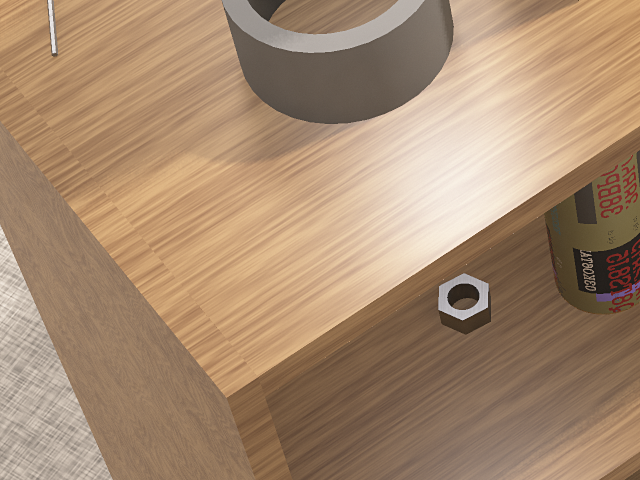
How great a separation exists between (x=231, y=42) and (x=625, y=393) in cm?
29.3

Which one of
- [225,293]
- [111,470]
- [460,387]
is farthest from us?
[111,470]

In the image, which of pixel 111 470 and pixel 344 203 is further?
pixel 111 470

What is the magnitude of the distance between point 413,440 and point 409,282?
9.97 inches

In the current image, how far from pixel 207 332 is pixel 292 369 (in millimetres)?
38

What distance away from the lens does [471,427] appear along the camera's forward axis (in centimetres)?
130.7

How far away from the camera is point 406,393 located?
1326mm

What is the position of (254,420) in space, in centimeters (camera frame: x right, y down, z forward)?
(-2.7, 7.4, 106.8)

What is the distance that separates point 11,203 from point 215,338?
238mm

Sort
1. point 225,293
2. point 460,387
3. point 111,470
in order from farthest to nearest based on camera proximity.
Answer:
point 111,470, point 460,387, point 225,293

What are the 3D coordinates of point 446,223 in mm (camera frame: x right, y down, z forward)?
(53, -7, 1080)

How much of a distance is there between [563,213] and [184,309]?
10.37 inches

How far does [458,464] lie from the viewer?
51.01 inches

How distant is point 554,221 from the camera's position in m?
1.28

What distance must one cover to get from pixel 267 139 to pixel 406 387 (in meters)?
0.25

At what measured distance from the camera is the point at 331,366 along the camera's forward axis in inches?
52.86

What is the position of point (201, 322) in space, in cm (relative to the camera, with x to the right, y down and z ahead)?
(-4.9, 3.4, 107.0)

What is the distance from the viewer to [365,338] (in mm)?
1350

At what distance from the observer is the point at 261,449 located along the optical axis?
42.72 inches

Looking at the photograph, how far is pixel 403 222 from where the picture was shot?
42.68 inches

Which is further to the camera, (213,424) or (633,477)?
(633,477)

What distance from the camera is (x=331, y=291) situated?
1.07m
